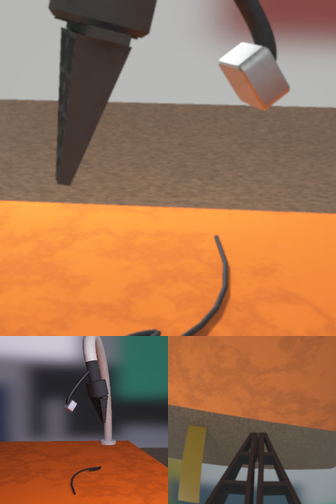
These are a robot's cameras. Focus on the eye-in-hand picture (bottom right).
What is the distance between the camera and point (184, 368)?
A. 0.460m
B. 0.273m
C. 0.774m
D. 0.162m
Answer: B. 0.273m
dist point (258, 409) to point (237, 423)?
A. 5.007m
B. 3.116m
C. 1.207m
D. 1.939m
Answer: D. 1.939m
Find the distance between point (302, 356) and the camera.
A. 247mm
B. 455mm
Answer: A. 247mm
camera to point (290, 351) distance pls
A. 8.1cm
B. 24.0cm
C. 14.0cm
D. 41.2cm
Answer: B. 24.0cm
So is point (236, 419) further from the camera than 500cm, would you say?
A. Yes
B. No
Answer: B. No
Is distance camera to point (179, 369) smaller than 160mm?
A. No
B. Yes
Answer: A. No
